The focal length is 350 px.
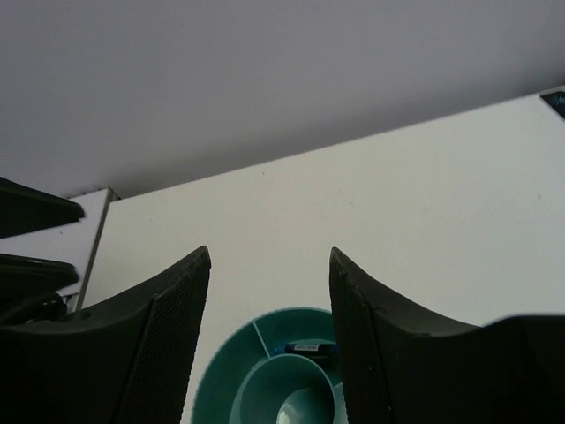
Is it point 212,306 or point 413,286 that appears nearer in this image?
point 413,286

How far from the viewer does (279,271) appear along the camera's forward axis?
1.337ft

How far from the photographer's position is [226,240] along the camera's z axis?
0.455m

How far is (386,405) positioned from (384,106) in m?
0.513

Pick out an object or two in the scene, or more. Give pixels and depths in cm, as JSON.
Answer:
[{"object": "back wall", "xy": [266, 88], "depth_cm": 47.9}]

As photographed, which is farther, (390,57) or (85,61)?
(390,57)

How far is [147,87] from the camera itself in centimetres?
45.8

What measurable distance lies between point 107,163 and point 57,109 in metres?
0.104

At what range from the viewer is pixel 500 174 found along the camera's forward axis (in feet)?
1.371

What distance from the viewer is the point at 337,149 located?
51.0 cm

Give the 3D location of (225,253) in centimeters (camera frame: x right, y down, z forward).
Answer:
(-7.3, 4.7, 44.2)

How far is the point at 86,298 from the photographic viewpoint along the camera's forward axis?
1.479 ft

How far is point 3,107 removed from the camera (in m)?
0.458

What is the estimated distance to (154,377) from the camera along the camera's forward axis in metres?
0.088

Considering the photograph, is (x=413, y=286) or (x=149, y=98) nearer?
(x=413, y=286)

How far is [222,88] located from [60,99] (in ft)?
0.713

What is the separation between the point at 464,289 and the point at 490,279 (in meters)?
0.028

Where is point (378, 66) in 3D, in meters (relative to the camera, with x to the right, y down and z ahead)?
(0.131, -0.207, 0.472)
